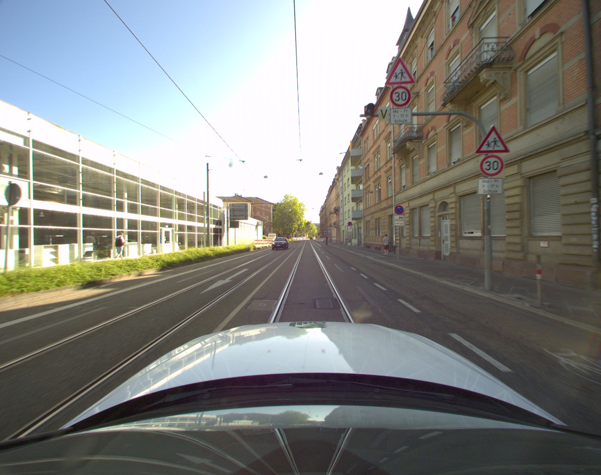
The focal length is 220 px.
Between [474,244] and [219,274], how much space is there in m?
11.3

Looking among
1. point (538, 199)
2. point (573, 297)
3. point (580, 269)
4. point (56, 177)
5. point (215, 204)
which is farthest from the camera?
point (215, 204)

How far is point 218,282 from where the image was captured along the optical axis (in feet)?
24.7

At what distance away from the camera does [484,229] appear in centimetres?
962

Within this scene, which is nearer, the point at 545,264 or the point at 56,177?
the point at 545,264

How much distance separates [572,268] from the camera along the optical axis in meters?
6.32

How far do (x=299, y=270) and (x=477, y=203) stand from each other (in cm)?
869

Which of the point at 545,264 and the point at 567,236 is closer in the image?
the point at 567,236

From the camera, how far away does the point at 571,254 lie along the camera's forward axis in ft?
21.0

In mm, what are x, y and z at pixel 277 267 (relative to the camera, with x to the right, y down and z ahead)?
(-1313, 1532, 10959)

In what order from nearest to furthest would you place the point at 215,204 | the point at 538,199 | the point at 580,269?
the point at 580,269
the point at 538,199
the point at 215,204

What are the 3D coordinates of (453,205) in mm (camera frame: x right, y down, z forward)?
(7525, -1543, 11366)

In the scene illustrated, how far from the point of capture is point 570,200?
6323mm

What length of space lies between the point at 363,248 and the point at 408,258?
12.6 metres

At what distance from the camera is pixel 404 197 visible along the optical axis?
56.2ft

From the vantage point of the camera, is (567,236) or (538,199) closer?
(567,236)

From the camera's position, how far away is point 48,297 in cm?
584

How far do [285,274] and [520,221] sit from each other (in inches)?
344

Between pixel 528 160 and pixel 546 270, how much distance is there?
3616 millimetres

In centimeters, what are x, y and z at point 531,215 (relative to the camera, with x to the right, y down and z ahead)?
(782, -71, 775)

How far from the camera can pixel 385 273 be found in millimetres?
9424

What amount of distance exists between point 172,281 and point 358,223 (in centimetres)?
2892

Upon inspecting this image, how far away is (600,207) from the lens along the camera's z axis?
570cm
